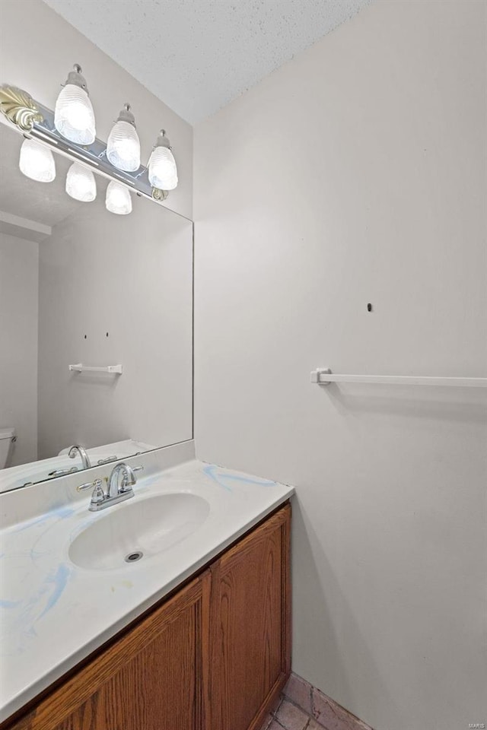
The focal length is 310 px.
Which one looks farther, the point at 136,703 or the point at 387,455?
the point at 387,455

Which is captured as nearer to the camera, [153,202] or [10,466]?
[10,466]

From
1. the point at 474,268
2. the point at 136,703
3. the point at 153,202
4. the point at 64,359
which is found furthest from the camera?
the point at 153,202

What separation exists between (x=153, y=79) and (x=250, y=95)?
0.40m

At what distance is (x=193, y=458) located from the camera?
1466mm

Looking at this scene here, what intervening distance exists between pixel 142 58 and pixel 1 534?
170 centimetres

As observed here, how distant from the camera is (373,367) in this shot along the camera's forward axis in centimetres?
100

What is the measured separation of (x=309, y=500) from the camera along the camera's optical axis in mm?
1121

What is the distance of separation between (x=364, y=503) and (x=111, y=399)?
3.23 feet

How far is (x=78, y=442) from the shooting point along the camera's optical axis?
3.56 ft

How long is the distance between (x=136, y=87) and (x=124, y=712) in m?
1.93

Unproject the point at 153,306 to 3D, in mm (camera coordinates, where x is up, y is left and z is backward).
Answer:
(259, 401, -1366)

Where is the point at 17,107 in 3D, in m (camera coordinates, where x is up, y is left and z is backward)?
(0.76, 0.67, -0.91)

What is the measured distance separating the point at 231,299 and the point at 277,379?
16.1 inches

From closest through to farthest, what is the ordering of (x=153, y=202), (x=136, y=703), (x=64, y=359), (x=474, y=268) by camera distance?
(x=136, y=703) → (x=474, y=268) → (x=64, y=359) → (x=153, y=202)

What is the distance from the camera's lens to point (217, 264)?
1.39 m

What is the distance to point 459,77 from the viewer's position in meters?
0.85

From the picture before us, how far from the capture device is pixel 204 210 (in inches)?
57.0

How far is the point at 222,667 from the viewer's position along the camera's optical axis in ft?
2.73

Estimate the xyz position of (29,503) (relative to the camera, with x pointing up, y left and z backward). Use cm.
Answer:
(-42, 65, -93)

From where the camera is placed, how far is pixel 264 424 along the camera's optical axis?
1.23m

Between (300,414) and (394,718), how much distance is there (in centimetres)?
97
